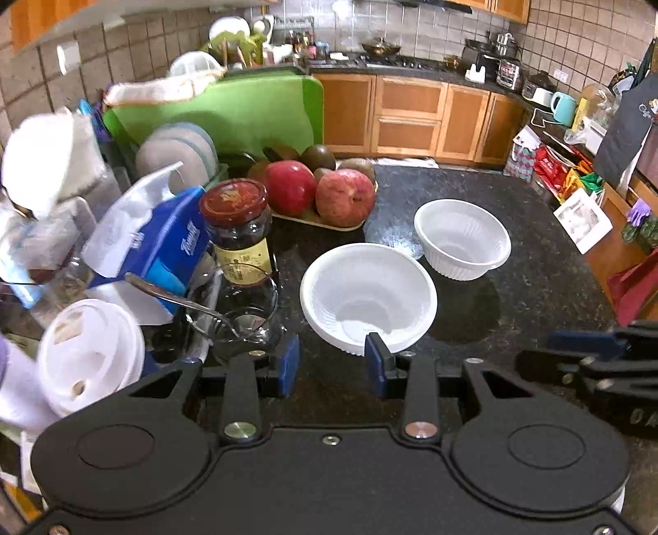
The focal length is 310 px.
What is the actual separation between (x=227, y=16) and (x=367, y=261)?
2242 mm

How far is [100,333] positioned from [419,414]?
0.181 m

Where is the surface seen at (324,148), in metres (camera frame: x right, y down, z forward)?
(-0.014, -0.199, 0.483)

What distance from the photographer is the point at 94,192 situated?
264 millimetres

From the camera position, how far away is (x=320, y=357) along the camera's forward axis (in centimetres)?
30.4

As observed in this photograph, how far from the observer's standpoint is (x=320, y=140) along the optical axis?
0.540 metres

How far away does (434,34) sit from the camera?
212.4cm

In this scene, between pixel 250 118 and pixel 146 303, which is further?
pixel 250 118

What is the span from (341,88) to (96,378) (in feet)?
8.013

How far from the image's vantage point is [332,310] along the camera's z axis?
0.326 m

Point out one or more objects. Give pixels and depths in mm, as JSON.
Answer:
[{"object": "spoon", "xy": [170, 296], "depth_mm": 222}, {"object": "blue tissue pack", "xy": [164, 247], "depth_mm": 265}, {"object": "red-lidded jar", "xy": [237, 230], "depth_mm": 267}, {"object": "white cup lid", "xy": [89, 350], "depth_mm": 136}]

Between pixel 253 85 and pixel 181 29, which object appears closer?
pixel 253 85

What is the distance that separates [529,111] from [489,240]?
2.208m

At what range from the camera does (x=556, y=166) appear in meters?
1.574

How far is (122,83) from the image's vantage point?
0.732 m

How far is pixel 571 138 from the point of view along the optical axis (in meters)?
1.367

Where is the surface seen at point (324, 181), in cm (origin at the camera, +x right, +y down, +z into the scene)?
(-1.1, -11.3, 38.9)

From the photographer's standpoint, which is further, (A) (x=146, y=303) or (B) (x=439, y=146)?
(B) (x=439, y=146)
